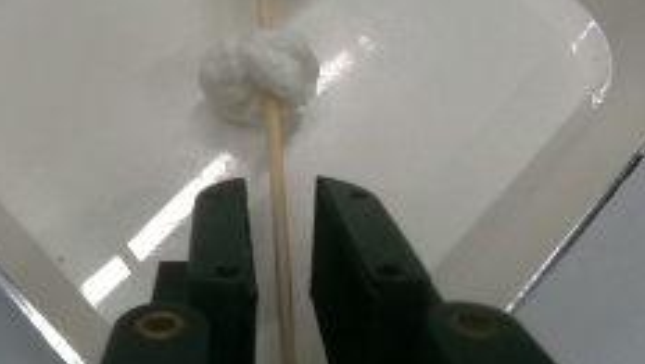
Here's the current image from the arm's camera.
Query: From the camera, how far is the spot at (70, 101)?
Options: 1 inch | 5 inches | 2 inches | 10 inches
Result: 5 inches
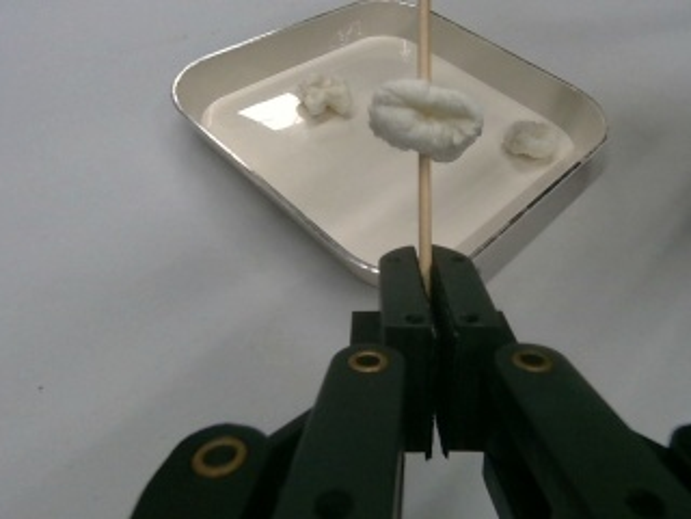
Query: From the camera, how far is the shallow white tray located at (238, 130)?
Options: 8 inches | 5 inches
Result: 8 inches
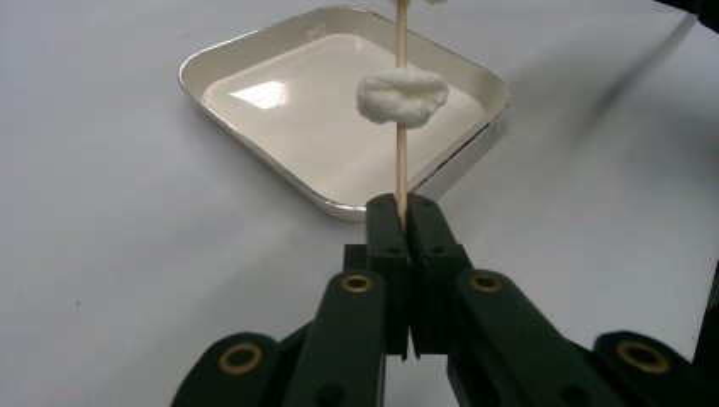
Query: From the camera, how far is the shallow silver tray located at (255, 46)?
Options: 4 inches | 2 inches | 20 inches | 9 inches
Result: 9 inches
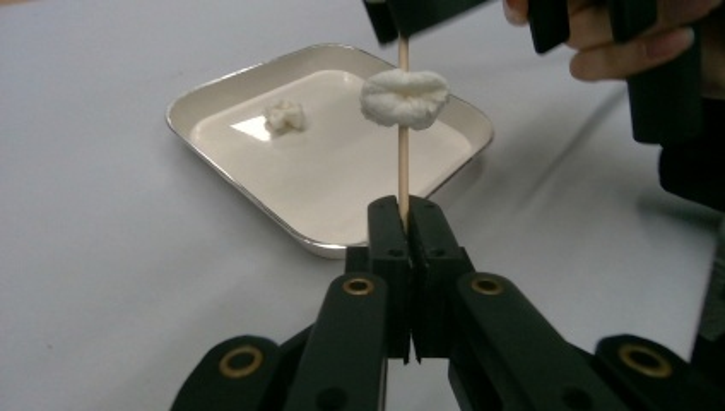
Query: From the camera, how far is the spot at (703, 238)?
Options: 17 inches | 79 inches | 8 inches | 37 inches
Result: 8 inches
